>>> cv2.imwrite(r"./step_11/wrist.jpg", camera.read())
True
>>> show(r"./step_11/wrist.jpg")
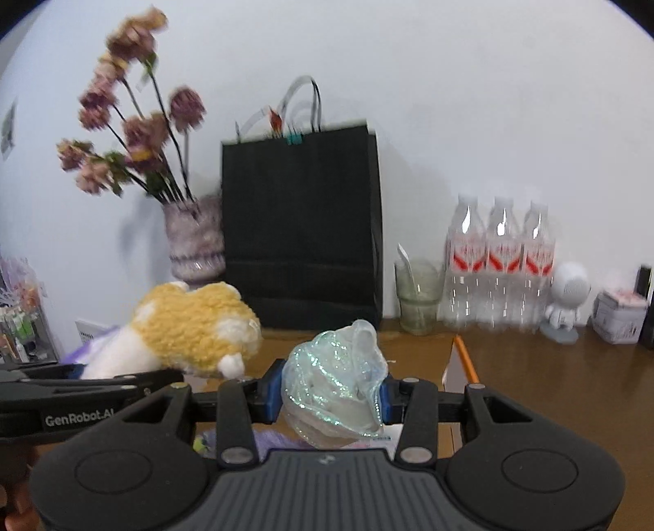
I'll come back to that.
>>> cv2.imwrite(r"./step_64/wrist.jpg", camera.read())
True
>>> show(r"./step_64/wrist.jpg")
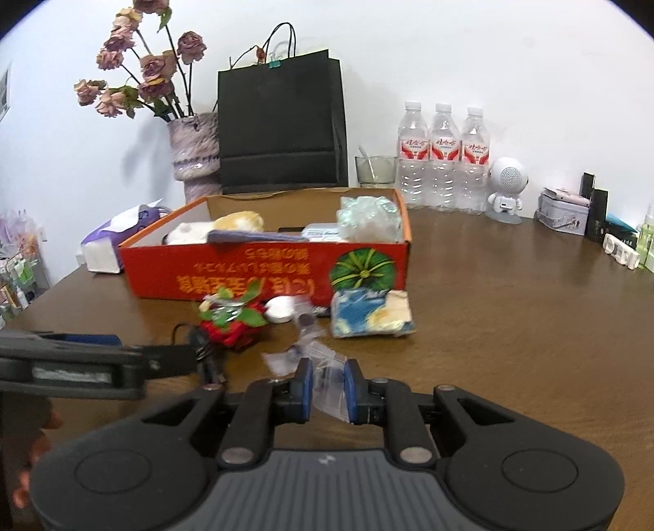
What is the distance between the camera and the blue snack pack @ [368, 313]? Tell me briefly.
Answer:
Around 255 mm.
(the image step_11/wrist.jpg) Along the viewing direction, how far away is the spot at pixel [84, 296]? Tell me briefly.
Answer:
Depth: 882 mm.
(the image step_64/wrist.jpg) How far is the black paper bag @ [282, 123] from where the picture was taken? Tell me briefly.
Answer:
512 mm or so.
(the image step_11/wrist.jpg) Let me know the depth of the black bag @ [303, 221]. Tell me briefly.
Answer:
Maybe 440 mm.
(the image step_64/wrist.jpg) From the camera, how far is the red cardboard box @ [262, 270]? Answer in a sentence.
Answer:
It's 282 mm away.
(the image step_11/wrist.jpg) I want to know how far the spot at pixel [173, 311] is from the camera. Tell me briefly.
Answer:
Depth: 167 mm.
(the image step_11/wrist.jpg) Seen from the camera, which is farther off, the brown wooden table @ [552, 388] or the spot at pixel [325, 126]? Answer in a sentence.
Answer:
The spot at pixel [325, 126] is further away.
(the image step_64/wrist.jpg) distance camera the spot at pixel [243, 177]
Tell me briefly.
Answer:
About 583 mm.
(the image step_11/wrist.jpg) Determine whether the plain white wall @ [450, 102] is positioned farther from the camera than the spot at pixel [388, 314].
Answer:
no
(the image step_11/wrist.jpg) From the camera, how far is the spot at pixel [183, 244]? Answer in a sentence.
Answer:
It's roughly 496 mm from the lens.
